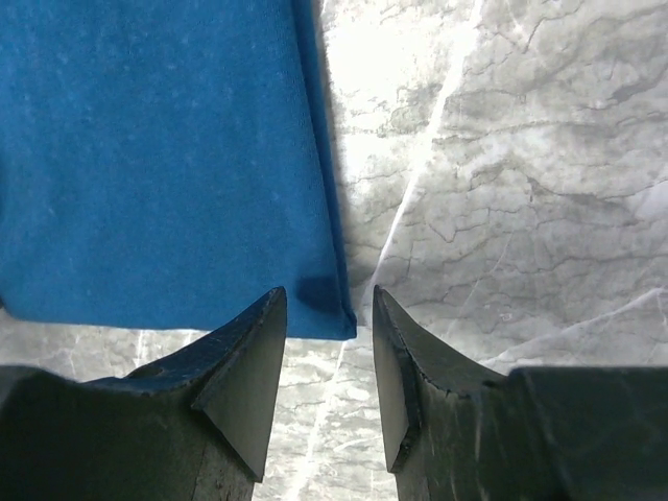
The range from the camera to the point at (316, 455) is 204 mm.
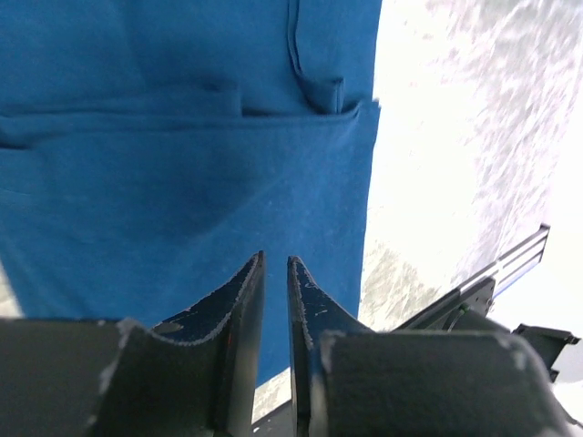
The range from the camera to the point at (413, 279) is 386 mm.
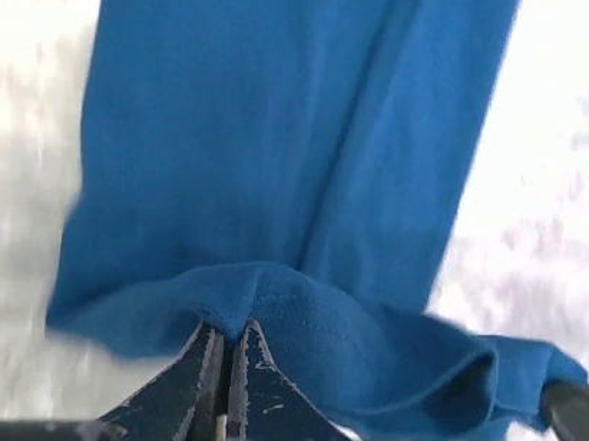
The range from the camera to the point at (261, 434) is 73 mm.
